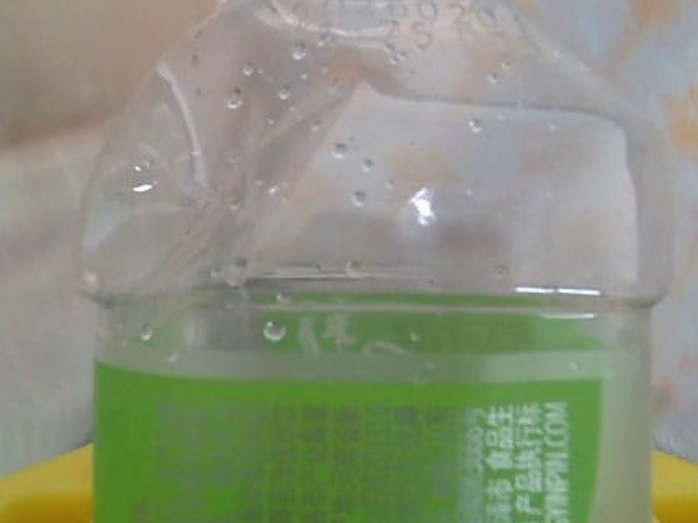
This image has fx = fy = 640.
> Find the distance between point (69, 512) and the camera.
70 mm
> From the camera's point of view, which is nearer: point (352, 371) or point (656, 105)?
point (352, 371)
> What's the range from the camera to the green-label bottle at (371, 365)?
51 mm
> how far away is the green-label bottle at (371, 365) from point (692, 208)
458 mm
> How far are point (278, 509) and point (612, 33) from each other?
391 mm
> Find the distance between point (635, 515) and the camera.
58 mm
